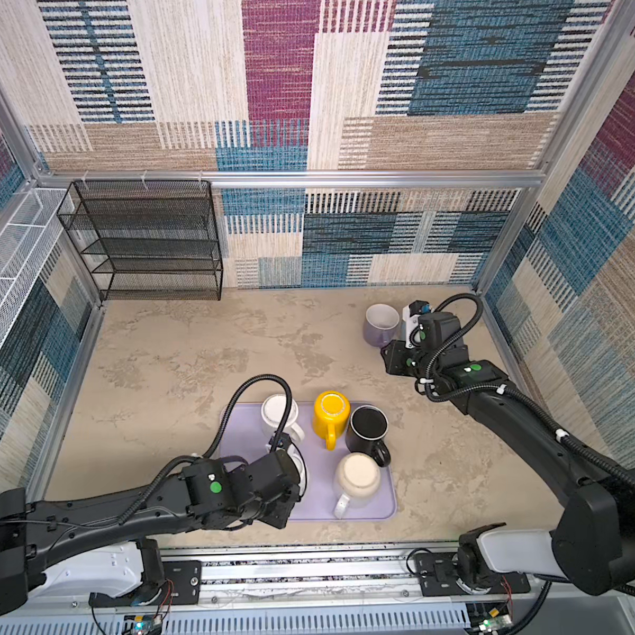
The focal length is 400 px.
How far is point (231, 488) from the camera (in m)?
0.575
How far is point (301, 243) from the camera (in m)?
1.151
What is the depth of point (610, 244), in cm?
78.9
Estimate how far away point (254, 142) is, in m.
0.915
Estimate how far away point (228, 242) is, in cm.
114.3
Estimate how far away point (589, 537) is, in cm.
42.0
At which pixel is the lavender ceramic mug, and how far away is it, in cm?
(381, 321), 110.6 cm
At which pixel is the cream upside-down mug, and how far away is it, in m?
(358, 474), 0.788 m
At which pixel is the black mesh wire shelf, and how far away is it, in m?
(138, 239), 1.126 m
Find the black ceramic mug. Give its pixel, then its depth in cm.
(368, 424), 84.8 cm
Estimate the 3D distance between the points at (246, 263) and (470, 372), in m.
0.747
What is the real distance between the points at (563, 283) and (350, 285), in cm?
55.3
